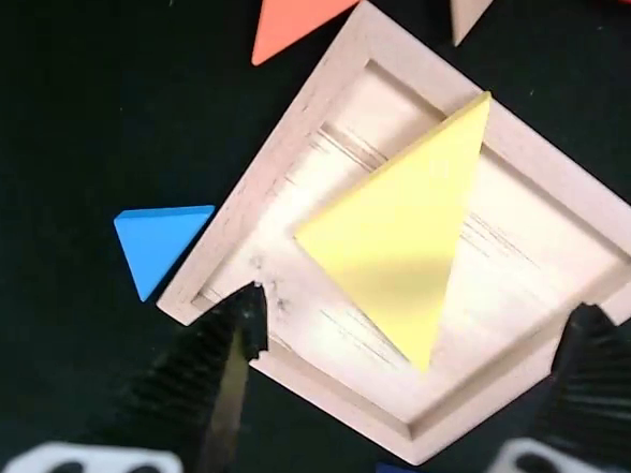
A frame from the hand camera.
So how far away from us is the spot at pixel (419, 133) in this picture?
15.2 cm
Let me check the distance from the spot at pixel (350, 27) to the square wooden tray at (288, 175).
4.9 cm
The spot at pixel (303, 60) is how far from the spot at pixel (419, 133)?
4.2 cm
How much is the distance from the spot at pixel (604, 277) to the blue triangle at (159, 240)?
15.4 cm
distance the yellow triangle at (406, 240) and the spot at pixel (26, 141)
13.1 cm
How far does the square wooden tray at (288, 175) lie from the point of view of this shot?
16.0 cm
